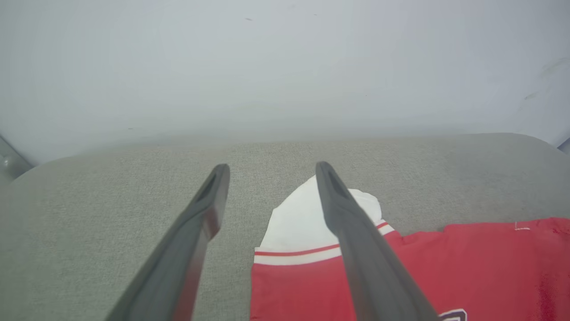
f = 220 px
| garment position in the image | (445, 268) |
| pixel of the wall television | not in this picture |
